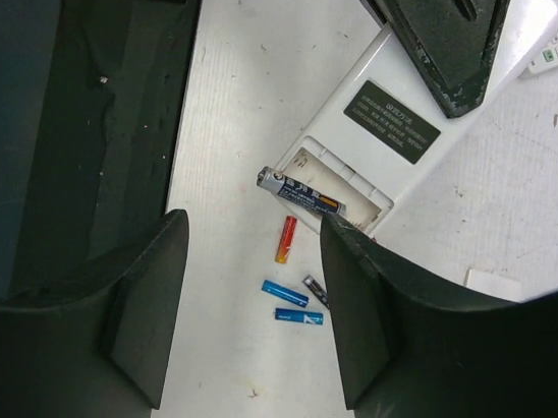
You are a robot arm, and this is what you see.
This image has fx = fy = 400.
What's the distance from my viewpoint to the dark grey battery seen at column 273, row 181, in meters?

0.17 meters

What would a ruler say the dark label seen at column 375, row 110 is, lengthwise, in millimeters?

36 millimeters

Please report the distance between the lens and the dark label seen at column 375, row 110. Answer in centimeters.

17 centimeters

